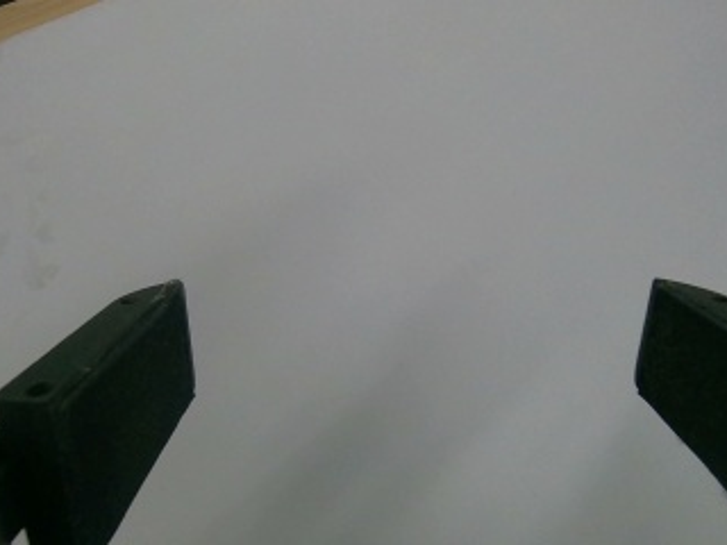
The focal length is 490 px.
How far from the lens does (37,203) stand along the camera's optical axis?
0.22 metres

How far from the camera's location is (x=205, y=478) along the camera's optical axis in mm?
152

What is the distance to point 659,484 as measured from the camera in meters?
0.15

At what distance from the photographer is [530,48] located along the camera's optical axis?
0.27 metres

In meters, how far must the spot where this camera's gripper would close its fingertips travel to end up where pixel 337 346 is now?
0.07

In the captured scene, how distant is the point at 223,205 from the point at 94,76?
0.421 ft

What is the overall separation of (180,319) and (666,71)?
27.8cm

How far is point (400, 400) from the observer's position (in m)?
0.16

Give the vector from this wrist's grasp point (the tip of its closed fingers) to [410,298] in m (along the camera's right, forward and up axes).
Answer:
(0.008, 0.072, -0.002)

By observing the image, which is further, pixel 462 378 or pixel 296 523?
pixel 462 378

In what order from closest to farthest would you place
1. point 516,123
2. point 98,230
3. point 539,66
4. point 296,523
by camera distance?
point 296,523 → point 98,230 → point 516,123 → point 539,66

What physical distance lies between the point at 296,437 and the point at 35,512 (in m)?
0.10

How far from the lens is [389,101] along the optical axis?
0.814 feet

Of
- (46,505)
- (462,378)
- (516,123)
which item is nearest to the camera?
(46,505)

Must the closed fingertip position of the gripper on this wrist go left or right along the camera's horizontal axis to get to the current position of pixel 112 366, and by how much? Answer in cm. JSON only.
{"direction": "left", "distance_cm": 4.4}

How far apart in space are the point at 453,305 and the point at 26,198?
193mm

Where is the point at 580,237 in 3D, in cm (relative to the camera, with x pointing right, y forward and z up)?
(8.7, 19.9, 1.4)

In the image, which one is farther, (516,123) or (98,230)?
(516,123)

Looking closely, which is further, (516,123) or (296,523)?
(516,123)

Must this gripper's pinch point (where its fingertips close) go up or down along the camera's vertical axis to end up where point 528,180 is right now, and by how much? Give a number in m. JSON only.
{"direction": "up", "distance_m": 0.048}

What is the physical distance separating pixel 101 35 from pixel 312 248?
20.7 cm

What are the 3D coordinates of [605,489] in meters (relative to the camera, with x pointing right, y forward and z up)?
(0.073, 0.147, -0.065)

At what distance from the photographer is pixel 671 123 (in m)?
0.23

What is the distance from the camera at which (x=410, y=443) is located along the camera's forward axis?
0.510 ft

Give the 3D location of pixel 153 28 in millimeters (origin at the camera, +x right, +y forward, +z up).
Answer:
(-125, 290, 145)

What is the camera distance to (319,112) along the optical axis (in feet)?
0.80

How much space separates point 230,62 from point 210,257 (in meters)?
0.13
